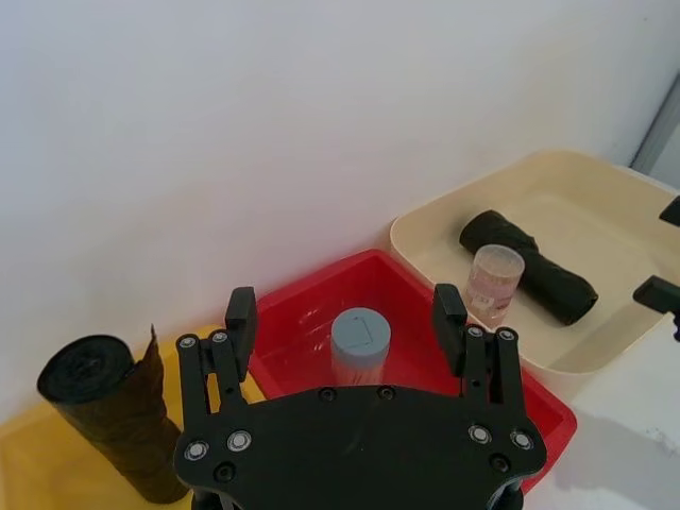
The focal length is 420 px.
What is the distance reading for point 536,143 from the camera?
56.8cm

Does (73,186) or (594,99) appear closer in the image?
(73,186)

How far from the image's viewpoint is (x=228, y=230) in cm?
35.6

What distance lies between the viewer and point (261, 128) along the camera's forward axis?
1.054 ft

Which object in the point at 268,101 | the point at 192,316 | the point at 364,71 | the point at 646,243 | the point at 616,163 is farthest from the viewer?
the point at 616,163

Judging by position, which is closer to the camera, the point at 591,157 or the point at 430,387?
the point at 430,387

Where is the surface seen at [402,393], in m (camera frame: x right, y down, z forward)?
(0.016, 0.036, 0.112)

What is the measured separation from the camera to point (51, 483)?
13.23 inches

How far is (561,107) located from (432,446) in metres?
0.589

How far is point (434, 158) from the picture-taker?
1.513ft

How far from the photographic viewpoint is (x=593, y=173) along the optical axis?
581 mm

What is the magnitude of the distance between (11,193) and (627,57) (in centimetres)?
72.8

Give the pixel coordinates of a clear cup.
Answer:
[492, 277]

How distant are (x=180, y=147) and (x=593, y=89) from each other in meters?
0.566

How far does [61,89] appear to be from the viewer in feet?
0.771

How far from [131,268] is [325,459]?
278mm

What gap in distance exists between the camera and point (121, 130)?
26.5 centimetres

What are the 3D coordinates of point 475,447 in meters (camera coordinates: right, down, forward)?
(0.032, 0.045, 0.099)
